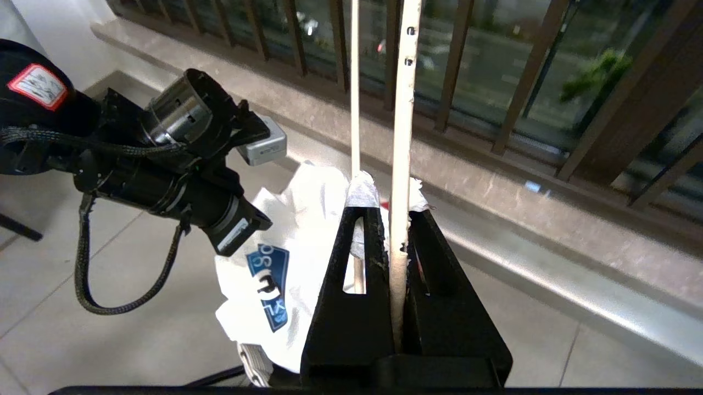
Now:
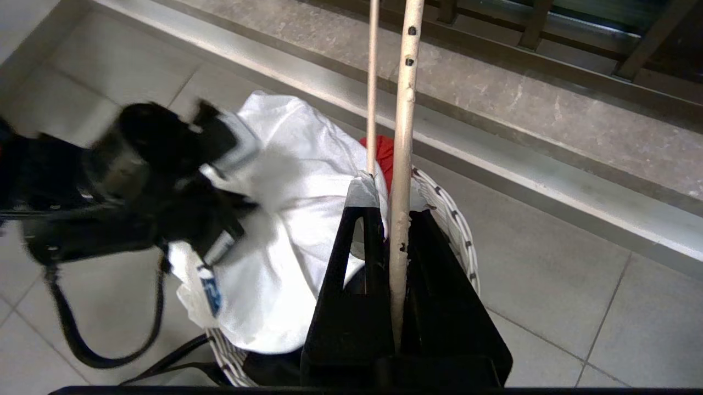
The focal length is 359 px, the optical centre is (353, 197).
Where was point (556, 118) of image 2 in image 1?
[517, 205]
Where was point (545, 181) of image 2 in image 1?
[510, 257]
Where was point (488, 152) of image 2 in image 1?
[465, 231]
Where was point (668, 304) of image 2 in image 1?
[611, 369]
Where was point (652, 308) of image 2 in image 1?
[598, 371]
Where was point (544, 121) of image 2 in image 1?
[509, 206]
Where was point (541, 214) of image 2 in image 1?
[507, 287]
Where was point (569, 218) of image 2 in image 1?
[529, 291]
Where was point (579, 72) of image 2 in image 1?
[532, 174]
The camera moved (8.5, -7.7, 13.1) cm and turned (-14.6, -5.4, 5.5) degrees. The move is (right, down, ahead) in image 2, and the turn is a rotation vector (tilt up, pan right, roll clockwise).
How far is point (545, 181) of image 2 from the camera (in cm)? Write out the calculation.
Match in image 1: (510, 257)
Lens distortion: small
Without the rotation = (510, 257) rotated by (14.6, 5.4, -5.5) degrees = (552, 148)
Parallax in y = 148 - 181 = -33 px
Pixels from centre = 148 - 197 = -49 px
Depth = (focal length * move down - pixels from centre * move ahead) / parallax = (359 * (-7.7) - (-49) * 13.1) / (-33) = (-2764.3 - (-641.9)) / (-33) = -2122.4 / (-33) = 64.3 cm
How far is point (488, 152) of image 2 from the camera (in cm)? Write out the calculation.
Match in image 1: (465, 231)
Lens distortion: small
Without the rotation = (465, 231) rotated by (14.6, 5.4, -5.5) degrees = (504, 125)
Parallax in y = 125 - 152 = -27 px
Pixels from centre = 125 - 197 = -72 px
Depth = (focal length * move down - pixels from centre * move ahead) / parallax = (359 * (-7.7) - (-72) * 13.1) / (-27) = (-2764.3 - (-943.2)) / (-27) = -1821.1 / (-27) = 67.4 cm
